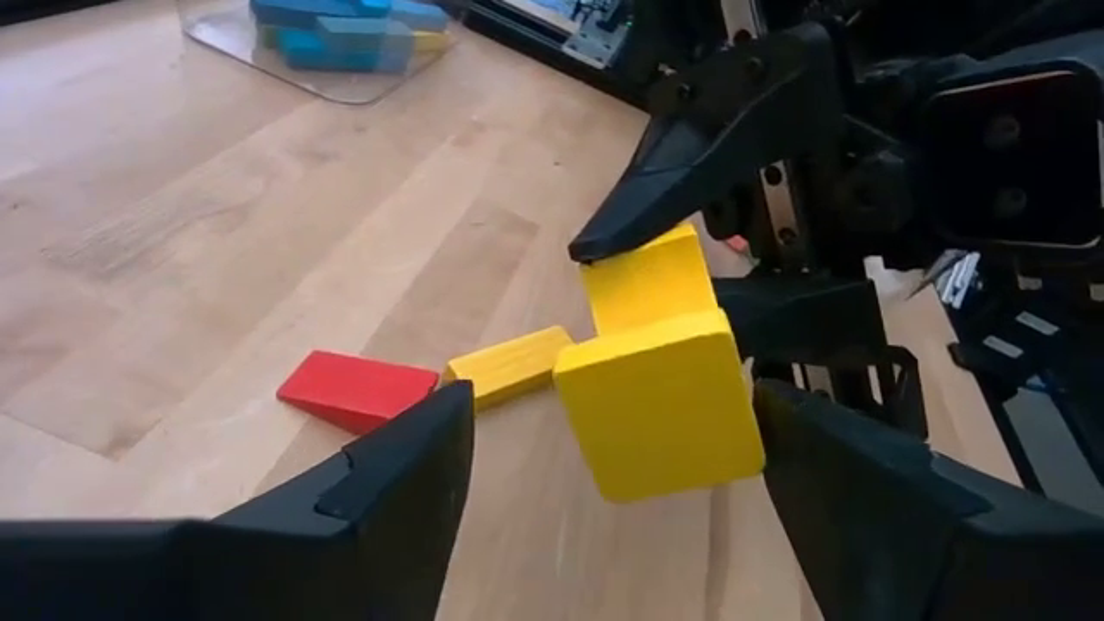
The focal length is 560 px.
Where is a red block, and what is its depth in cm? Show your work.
Position in the image: (347, 388)
Opposite edges: (349, 430), (362, 359)
Size in the image = √((362 - 349)² + (430 - 359)²) = 72 px
Physical size ≈ 3.2 cm
Distance from the camera = focal length · physical size / size in the image = 560 · 3.2 / 72 = 24.9 cm
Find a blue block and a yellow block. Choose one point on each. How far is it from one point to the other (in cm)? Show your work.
Blue block: at (307, 54), depth ≈ 41.6 cm
Yellow block: at (649, 380), depth ≈ 9.2 cm
Difference across the image ≈ 28.9 cm
Depth difference = 41.6 - 9.2 = 32.4 cm
Distance = √(difference across the image² + depth difference²) = √(28.9² + 32.4²) = 43.4 cm
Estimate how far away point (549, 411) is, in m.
0.283
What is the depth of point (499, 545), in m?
0.227
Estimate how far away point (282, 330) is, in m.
0.261
